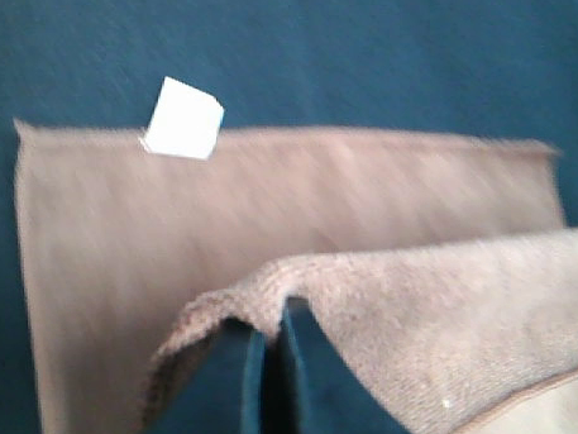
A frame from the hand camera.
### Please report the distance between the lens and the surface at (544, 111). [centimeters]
45.1 cm.

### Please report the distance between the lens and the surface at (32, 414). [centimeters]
21.4 cm.

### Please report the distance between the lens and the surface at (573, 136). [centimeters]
45.9 cm.

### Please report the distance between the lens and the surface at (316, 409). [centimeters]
8.1 cm.

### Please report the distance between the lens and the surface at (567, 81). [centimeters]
48.4 cm.

